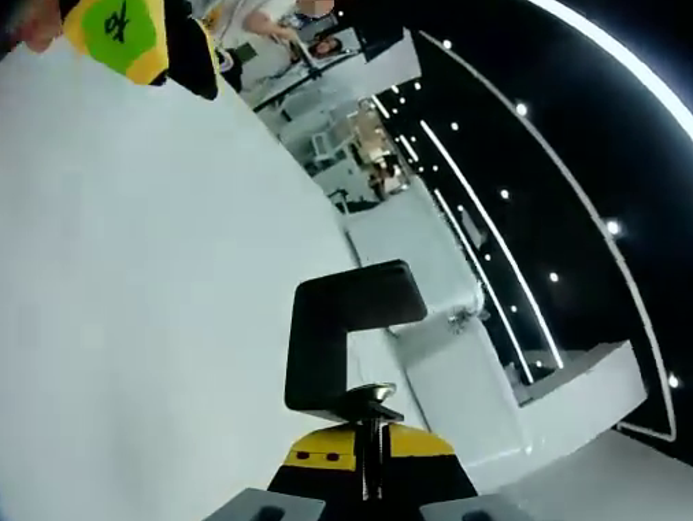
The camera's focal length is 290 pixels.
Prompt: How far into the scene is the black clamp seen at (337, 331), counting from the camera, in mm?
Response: ~143 mm

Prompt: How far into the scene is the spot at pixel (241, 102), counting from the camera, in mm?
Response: ~532 mm

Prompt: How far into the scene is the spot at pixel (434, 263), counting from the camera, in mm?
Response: ~758 mm

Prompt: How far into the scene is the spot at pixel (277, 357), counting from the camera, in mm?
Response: ~273 mm

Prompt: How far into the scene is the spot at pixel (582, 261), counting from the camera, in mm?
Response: ~2737 mm

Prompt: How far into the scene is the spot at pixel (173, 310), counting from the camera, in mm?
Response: ~179 mm

